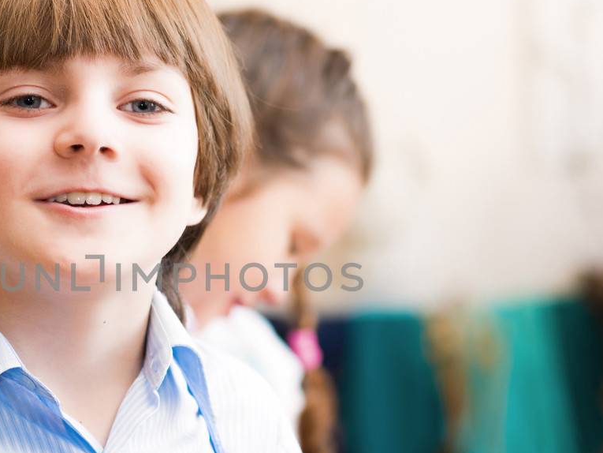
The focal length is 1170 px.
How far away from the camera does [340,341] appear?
8.96ft

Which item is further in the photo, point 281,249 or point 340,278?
point 340,278

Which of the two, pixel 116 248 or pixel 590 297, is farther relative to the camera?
pixel 590 297

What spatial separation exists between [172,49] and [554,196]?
2431 mm

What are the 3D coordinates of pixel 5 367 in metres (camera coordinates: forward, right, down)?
(0.71, -0.18, 0.09)

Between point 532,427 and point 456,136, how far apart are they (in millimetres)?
767

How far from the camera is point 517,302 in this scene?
284 cm

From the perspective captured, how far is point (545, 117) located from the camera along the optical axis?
305 centimetres

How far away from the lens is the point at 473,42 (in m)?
3.05

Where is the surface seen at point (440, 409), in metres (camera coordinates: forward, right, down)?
(2.71, 0.32, 0.42)

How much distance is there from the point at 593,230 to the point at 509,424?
59 centimetres

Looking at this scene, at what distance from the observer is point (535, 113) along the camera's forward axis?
305 cm

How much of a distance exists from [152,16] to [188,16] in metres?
0.03

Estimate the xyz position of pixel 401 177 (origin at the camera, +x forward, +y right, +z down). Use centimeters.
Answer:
(300, 25, -12)

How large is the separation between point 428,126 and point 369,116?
5.65 feet

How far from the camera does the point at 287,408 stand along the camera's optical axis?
119 cm

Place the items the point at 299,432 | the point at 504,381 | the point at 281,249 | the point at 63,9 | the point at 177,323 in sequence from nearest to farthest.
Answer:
the point at 63,9 < the point at 177,323 < the point at 281,249 < the point at 299,432 < the point at 504,381

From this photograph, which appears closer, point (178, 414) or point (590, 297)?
point (178, 414)

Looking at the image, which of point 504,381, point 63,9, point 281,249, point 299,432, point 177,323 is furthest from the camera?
point 504,381

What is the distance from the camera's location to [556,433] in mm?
2753

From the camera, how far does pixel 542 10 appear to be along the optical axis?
306 centimetres

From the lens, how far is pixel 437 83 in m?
3.04

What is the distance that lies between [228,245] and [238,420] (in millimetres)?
350
